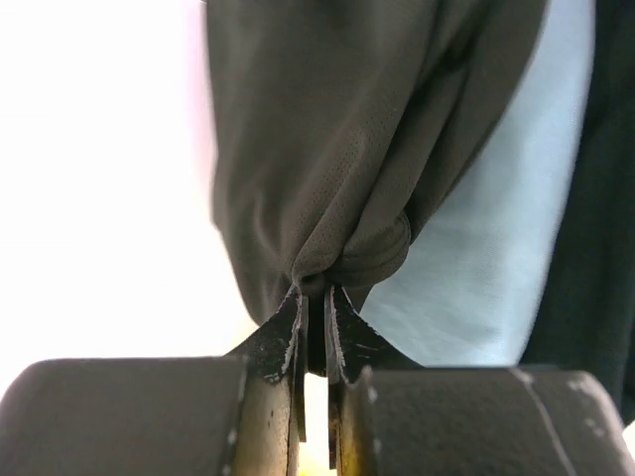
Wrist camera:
[request] Depth estimate for the black t-shirt seen at <347, 149>, please.
[reply] 13.8cm
[request] Depth comparison between the point at <87, 89> and the grey-blue cloth seen at <496, 248>: which is farther?
[reply] The point at <87, 89>
[request] Report the depth value at the point at <107, 160>.
[reply] 28.9cm
[request] Which would the camera see as farther away: the point at <477, 344> or the point at <243, 86>?
[reply] The point at <243, 86>
[request] i need the depth for the point at <440, 166>
[reply] 14.4cm
[request] Is the point at <480, 77> nearer than 20cm to the camera or not?
[reply] Yep
